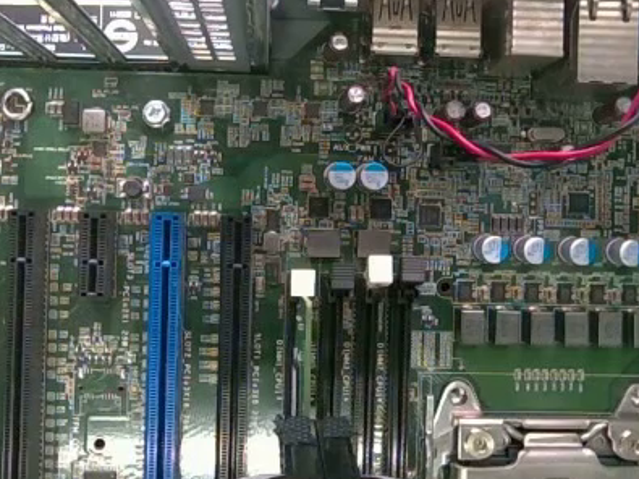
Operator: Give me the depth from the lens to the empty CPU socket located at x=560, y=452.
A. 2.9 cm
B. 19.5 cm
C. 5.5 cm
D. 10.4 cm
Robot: B.
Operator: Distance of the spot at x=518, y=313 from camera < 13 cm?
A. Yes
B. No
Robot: B.
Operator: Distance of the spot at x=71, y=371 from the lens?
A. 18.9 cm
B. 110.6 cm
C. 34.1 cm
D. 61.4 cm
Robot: A.
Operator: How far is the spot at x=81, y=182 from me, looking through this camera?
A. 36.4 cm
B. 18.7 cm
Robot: B.
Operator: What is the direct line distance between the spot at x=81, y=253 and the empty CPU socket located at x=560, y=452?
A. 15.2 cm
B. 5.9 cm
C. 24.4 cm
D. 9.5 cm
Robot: A.
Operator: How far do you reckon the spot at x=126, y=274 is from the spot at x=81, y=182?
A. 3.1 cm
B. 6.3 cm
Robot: A.
